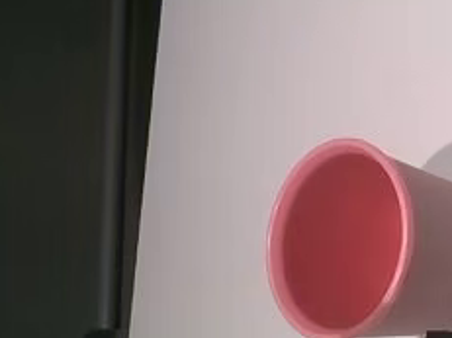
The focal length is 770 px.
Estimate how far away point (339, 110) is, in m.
0.387
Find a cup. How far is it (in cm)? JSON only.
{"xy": [384, 249], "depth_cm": 29.7}
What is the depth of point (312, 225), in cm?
28.0
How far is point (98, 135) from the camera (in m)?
1.084
